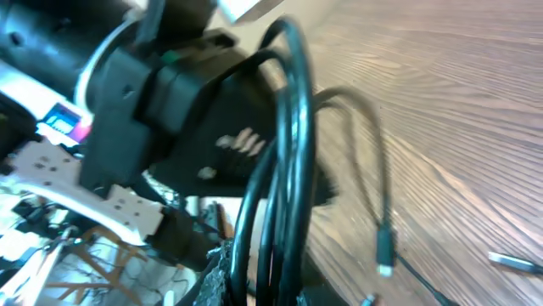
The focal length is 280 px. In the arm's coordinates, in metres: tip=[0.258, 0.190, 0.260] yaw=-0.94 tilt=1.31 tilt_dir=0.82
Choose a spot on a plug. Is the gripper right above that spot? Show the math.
Plug: pixel (386, 246)
Going straight down, the gripper lands at: (268, 252)
Error right in the image ≈ -0.019 m (measured in the arm's xy plane; from this camera angle, the point appears right of the landing spot)
Error up in the image ≈ 0.123 m
Image right, in the arm's axes = (cos(yaw), sin(yaw)) = (cos(-0.94), sin(-0.94)) = (0.590, -0.808)
Image up, in the arm's axes = (-sin(yaw), cos(yaw)) = (0.808, 0.590)
Move = error right × image right + error up × image up = -0.019 × (0.590, -0.808) + 0.123 × (0.808, 0.590) = (0.088, 0.088) m
Target = tip + move = (0.258, 0.190) + (0.088, 0.088) = (0.346, 0.278) m
Distance to move = √(0.088² + 0.088²) = 0.124 m
Lined up (within 0.02 m)? 0.124 ≥ 0.02, so no
